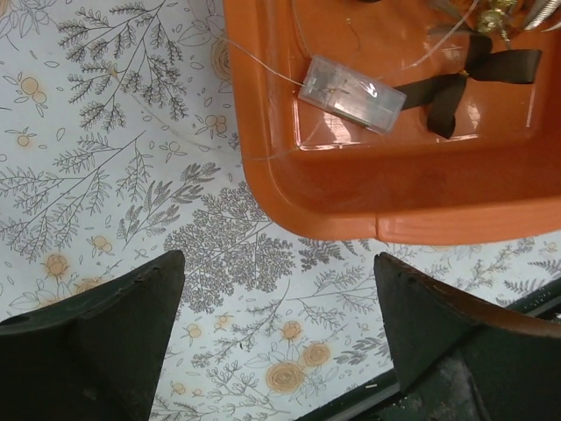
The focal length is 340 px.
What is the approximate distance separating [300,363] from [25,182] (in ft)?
0.974

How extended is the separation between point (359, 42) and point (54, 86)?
236 mm

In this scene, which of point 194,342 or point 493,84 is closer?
point 493,84

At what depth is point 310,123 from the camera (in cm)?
27.5

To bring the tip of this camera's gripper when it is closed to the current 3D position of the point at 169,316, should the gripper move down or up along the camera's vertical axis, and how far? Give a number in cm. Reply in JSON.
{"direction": "down", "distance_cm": 2.0}

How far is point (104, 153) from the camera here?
27.4 centimetres

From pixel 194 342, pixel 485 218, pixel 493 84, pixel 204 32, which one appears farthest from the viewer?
pixel 194 342

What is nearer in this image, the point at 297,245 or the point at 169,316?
the point at 169,316

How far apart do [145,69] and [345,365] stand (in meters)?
0.330

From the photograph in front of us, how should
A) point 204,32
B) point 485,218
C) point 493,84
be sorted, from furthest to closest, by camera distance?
point 493,84
point 204,32
point 485,218

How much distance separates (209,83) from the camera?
26.7 cm

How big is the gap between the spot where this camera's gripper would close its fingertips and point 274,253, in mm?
162

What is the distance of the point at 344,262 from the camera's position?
1.047 feet

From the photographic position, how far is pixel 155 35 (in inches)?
10.01

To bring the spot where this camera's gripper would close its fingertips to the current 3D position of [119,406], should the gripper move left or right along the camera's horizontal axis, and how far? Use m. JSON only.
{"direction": "left", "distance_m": 0.041}

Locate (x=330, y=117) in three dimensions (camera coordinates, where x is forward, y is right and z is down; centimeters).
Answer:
(27.5, 3.9, -7.8)

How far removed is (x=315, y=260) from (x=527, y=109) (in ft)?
0.725

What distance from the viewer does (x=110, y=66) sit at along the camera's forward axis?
25.7 cm

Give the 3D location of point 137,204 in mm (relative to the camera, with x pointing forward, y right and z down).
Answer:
(288, -122, -8)

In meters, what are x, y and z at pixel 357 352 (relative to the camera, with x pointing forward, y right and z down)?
(0.348, 0.077, 0.142)

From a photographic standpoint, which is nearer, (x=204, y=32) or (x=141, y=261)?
(x=204, y=32)

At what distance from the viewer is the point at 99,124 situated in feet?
0.880

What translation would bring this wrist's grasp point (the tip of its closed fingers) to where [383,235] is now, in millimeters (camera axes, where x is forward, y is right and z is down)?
(46, 60, -7)

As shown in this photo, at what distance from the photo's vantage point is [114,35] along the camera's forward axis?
0.826 ft

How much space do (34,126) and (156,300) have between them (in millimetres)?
233

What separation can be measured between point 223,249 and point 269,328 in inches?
3.66

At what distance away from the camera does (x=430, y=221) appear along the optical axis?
0.195 metres
